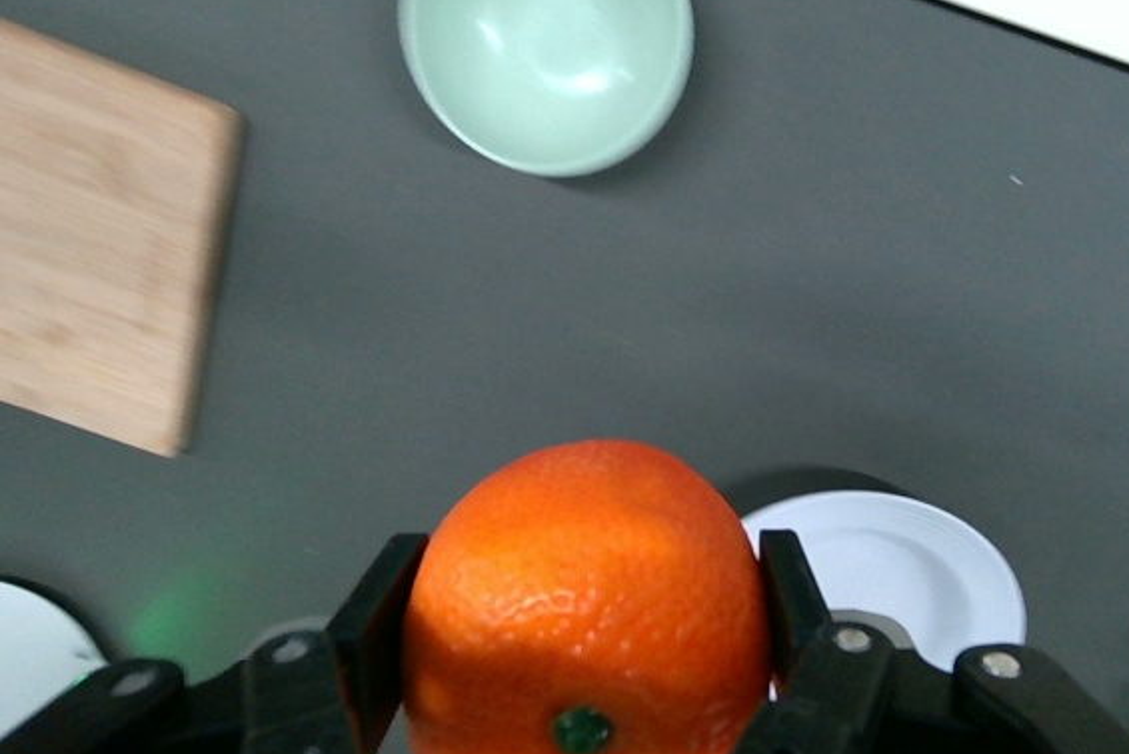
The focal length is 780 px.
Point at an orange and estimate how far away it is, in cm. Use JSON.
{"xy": [588, 621], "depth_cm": 12.1}
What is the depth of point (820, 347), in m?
0.464
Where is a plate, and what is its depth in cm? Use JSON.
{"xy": [894, 557], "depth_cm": 48.7}
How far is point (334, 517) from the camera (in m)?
0.528
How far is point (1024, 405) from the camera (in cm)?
46.8
